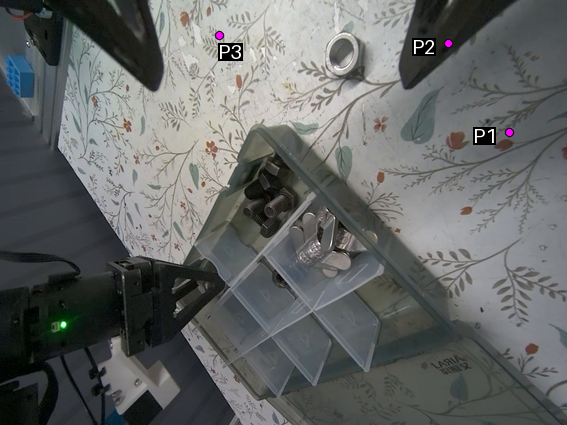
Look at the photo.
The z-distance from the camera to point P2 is 71 millimetres.
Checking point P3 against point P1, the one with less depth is point P1.
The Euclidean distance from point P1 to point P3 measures 233 millimetres.
